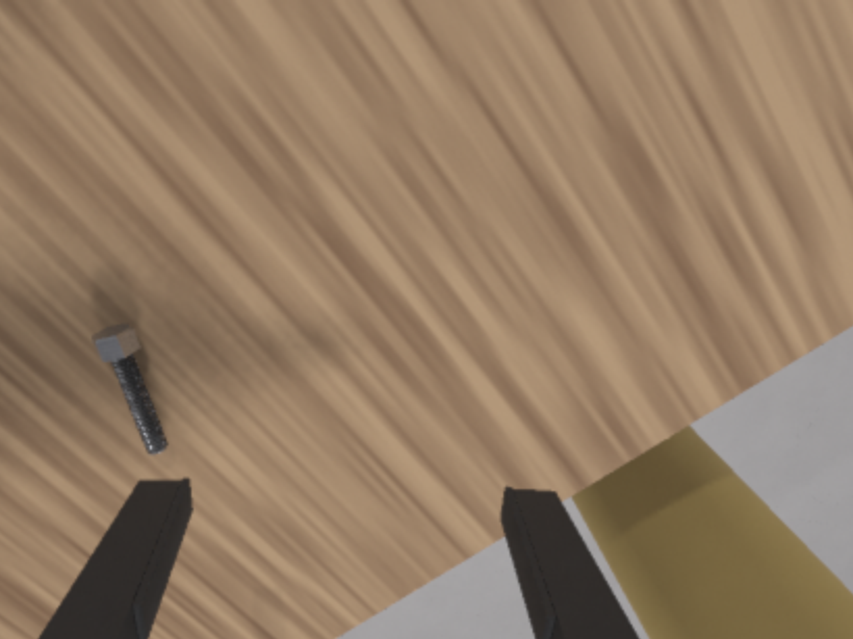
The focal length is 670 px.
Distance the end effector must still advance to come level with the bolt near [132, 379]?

2.1 in

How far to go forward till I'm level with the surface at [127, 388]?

2.1 in

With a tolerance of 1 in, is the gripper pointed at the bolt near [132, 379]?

nope

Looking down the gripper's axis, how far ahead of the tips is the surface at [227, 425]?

2.4 in

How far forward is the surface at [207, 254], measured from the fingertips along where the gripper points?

2.5 in

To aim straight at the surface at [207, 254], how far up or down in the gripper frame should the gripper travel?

up: 0.9 in

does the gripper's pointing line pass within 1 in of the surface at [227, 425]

nope

